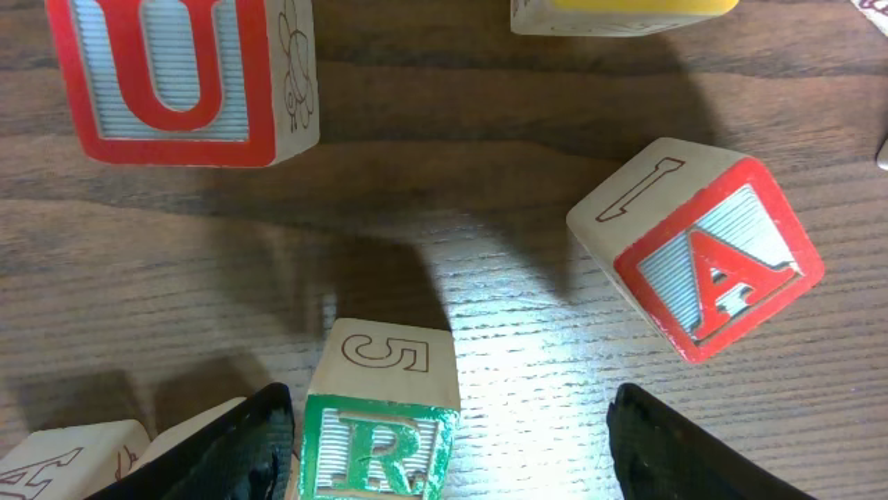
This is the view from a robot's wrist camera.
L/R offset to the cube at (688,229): Right: 0.042 m.
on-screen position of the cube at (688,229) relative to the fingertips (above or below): Above.
